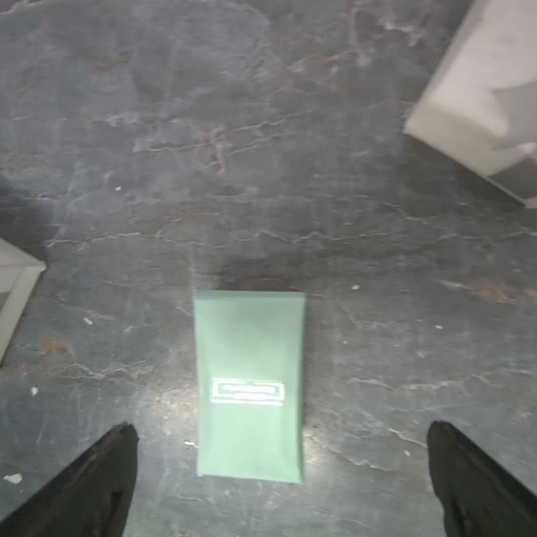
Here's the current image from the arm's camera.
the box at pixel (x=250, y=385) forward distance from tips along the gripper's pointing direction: 1.4in
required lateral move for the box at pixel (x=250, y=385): Left
